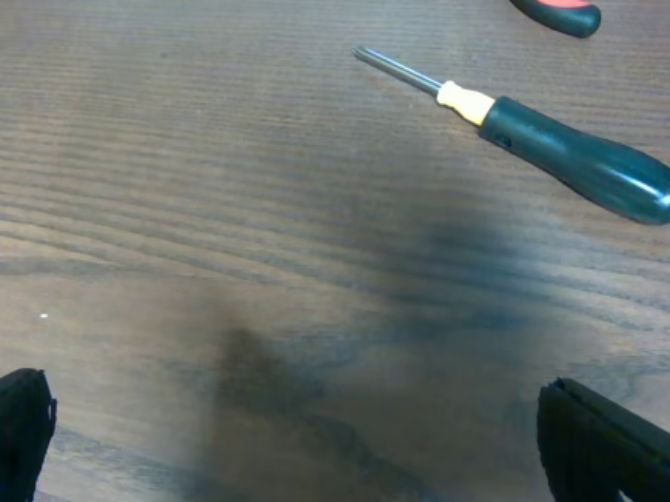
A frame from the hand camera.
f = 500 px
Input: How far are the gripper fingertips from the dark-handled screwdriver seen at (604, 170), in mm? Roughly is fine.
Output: The separation between the fingertips and the dark-handled screwdriver seen at (604, 170) measures 151 millimeters.
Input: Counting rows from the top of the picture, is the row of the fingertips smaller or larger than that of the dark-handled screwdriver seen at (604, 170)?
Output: The row number is larger for the fingertips.
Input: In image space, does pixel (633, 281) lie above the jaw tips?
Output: Yes.
